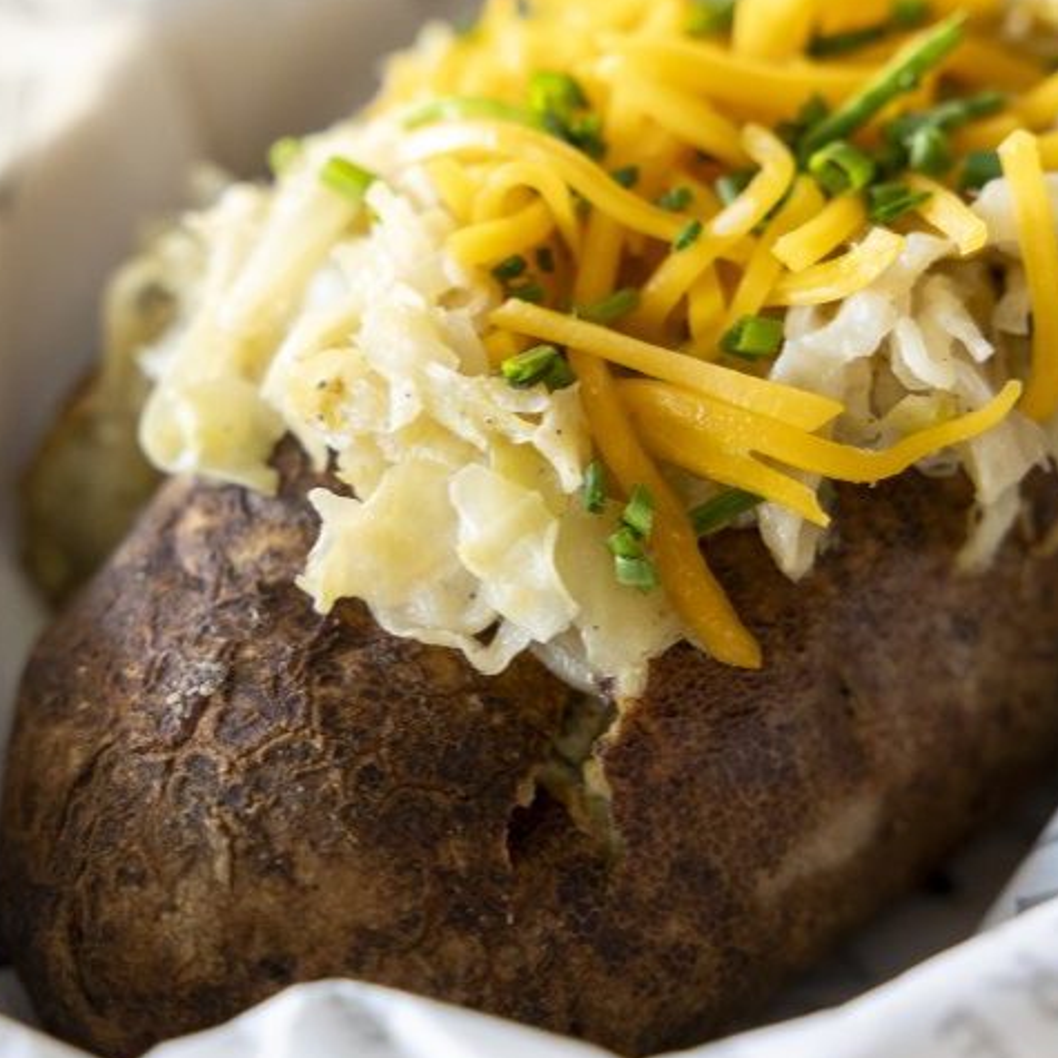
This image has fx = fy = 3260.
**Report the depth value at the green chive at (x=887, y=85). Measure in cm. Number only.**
27.9

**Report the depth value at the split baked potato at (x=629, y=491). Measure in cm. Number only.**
25.9

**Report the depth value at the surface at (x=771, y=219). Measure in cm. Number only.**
26.9

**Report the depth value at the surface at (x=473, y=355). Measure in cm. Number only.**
26.1

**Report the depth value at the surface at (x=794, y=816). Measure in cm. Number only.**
26.9

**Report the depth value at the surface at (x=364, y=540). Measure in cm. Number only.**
25.8

